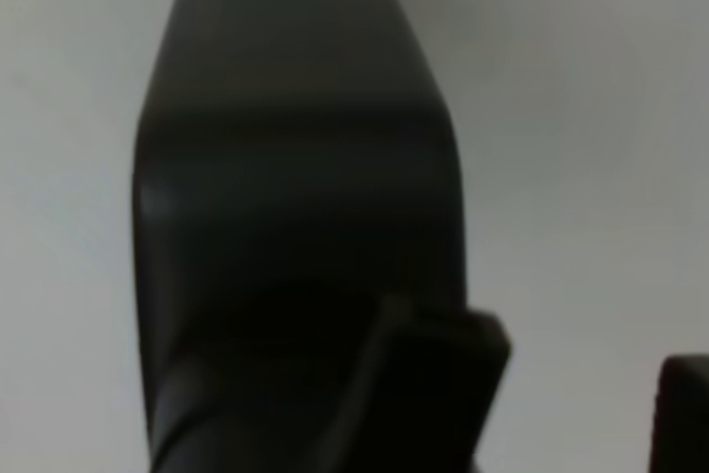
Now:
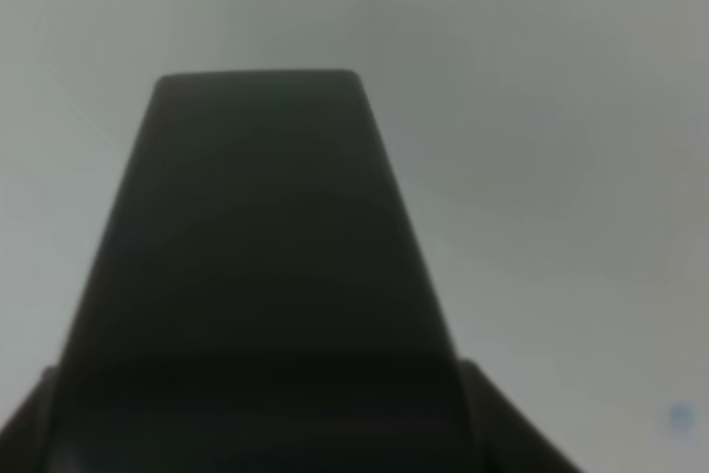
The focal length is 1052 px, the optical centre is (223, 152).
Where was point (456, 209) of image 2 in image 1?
[544, 152]
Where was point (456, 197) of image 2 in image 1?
[545, 138]
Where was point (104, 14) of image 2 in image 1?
out of view
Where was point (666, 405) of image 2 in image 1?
out of view
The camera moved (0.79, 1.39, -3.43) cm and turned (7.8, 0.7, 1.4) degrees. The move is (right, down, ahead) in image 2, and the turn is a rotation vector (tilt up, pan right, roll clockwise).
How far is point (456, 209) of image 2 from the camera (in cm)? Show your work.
Match in image 1: (544, 152)
Lens distortion: small
With the camera's turn undone = (544, 152) rotated by (-7.8, -0.7, -1.4) degrees = (534, 288)
Disparity in y = 288 - 209 = 79 px
Pixels from centre = 288 - 152 = 136 px
Depth = (focal length * move down - pixels from centre * move ahead) / disparity = (1052 * 1.39 - 136 * (-3.43)) / 79 = (1462.28 - (-466.48)) / 79 = 1928.76 / 79 = 24.4 cm
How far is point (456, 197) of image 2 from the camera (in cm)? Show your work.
Match in image 1: (545, 138)
Lens distortion: small
With the camera's turn undone = (545, 138) rotated by (-7.8, -0.7, -1.4) degrees = (534, 274)
Disparity in x = 534 - 456 = 78 px
Pixels from centre = 534 - 223 = 311 px
Depth = (focal length * move right - pixels from centre * move ahead) / disparity = (1052 * 0.79 - 311 * (-3.43)) / 78 = (831.08 - (-1066.73)) / 78 = 1897.81 / 78 = 24.3 cm
